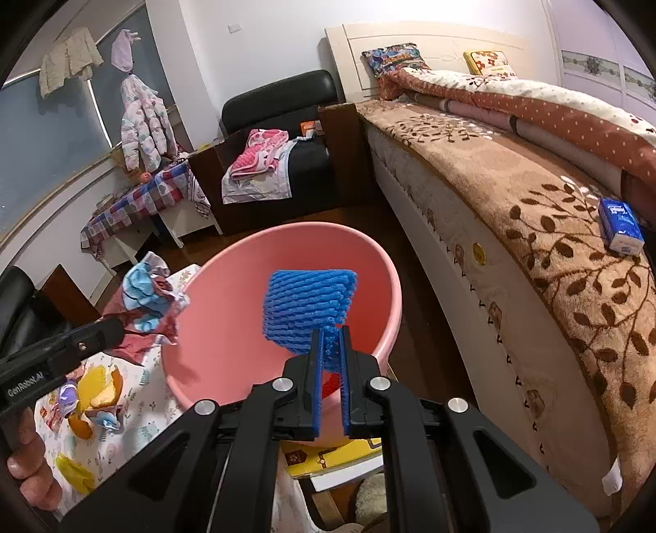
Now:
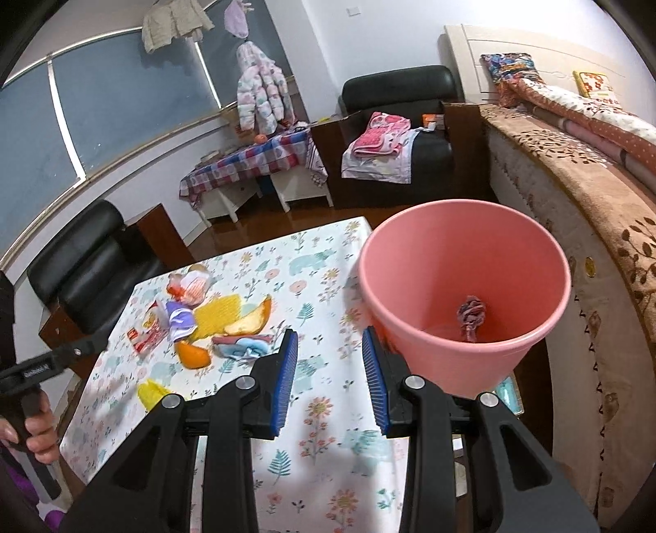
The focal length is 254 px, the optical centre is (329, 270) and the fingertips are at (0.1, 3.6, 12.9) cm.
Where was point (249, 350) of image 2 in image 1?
[105, 421]
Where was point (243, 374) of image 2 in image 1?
[111, 442]
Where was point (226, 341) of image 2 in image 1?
[93, 414]
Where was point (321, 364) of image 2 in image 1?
[155, 430]
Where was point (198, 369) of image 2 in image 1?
[87, 439]
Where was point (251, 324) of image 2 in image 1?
[110, 395]
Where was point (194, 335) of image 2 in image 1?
[78, 409]
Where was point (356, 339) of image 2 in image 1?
[172, 406]
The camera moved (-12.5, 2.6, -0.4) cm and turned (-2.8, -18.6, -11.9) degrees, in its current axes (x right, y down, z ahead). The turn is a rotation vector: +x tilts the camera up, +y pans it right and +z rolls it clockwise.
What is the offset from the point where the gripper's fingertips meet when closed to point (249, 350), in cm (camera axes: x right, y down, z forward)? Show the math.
Same point in image 1: (105, 421)
Lens distortion: too large to triangulate
Estimated depth: about 22.9 cm
Right of the camera: about -7.7 cm
Down from the camera: about 7.7 cm
Offset = (right, down, depth) - fingertips = (-7.7, 7.7, 22.9) - (0.1, 3.6, 12.9) = (-7.8, 4.1, 10.0) cm
If I closed now, would that point be between the fingertips? no
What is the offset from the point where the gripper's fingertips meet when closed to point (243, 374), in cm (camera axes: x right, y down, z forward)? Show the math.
Same point in image 1: (111, 442)
Lens distortion: too large to triangulate
Estimated depth: about 23.5 cm
Right of the camera: about -8.9 cm
Down from the camera: about 10.7 cm
Offset = (right, down, depth) - fingertips = (-8.9, 10.7, 23.5) - (0.1, 3.6, 12.9) = (-9.0, 7.1, 10.6) cm
If I closed now, would that point be between the fingertips? no
